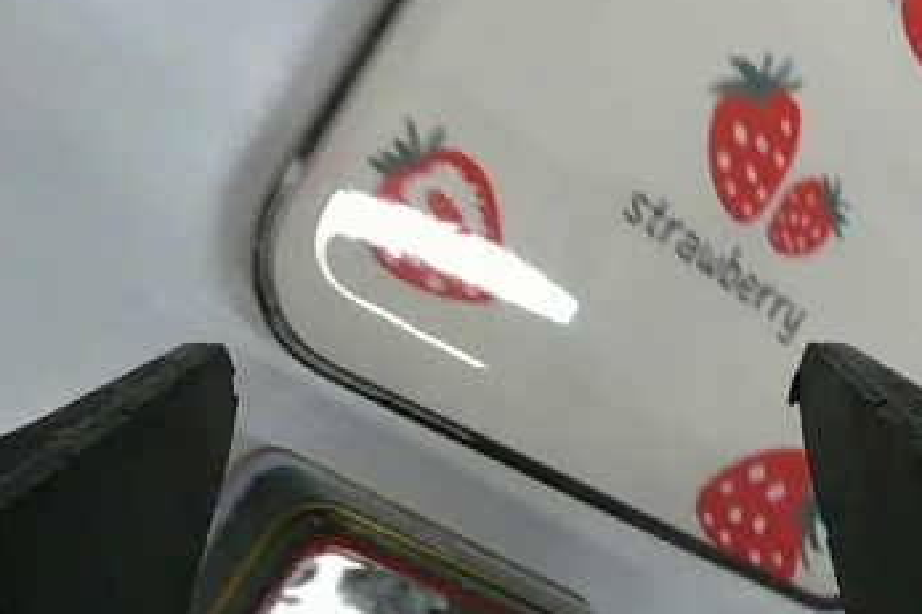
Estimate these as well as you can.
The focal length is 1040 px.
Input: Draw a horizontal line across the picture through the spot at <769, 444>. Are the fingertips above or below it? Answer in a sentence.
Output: The fingertips appear above the spot at <769, 444> in the picture.
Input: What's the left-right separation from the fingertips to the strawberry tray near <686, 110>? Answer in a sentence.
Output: Taken left-right from the claw, the strawberry tray near <686, 110> is located 55 millimeters to the right.
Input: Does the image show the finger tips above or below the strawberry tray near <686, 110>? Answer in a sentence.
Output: In the image, the finger tips are below the strawberry tray near <686, 110>.
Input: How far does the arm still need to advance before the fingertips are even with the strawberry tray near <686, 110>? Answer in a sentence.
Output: The strawberry tray near <686, 110> lies ahead of the gripper tips, along the gripper axis, by 200 millimeters.
